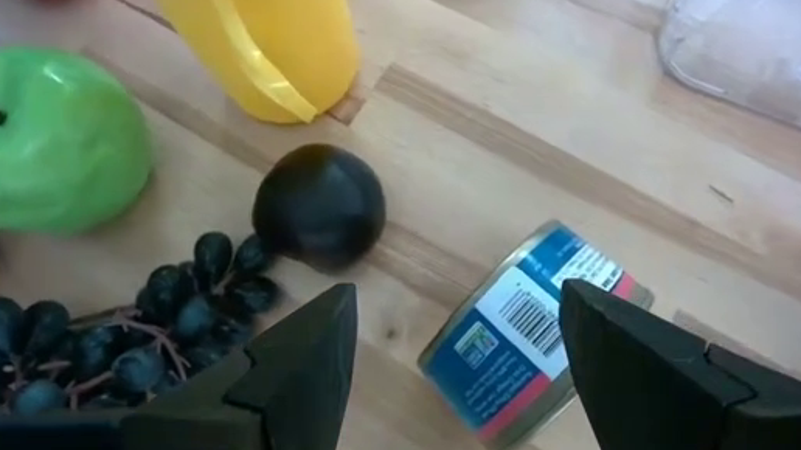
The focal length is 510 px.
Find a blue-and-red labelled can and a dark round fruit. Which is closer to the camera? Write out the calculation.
Blue-and-red labelled can: at (494, 360), depth ≈ 16.1 cm
Dark round fruit: at (319, 211), depth ≈ 20.1 cm
Depths: 16.1 < 20.1
Answer: blue-and-red labelled can
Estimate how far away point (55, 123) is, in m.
0.19
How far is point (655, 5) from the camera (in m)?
0.28
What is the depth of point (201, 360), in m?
0.21
